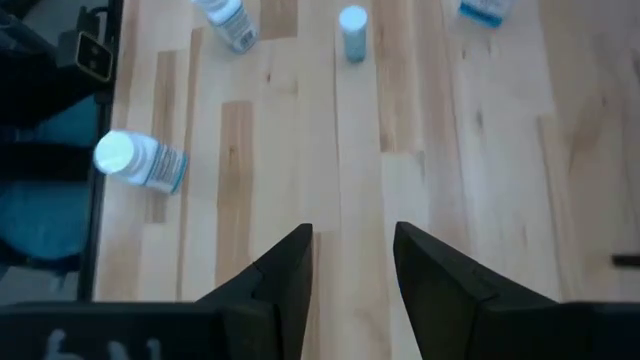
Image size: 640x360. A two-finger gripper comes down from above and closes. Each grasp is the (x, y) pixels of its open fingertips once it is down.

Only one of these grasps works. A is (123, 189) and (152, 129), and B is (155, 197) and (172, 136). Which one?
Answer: A

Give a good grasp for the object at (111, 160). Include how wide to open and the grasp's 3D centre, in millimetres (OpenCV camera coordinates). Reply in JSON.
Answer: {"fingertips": [[123, 192], [153, 127]], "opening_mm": 69, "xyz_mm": [-181, -23, 315]}

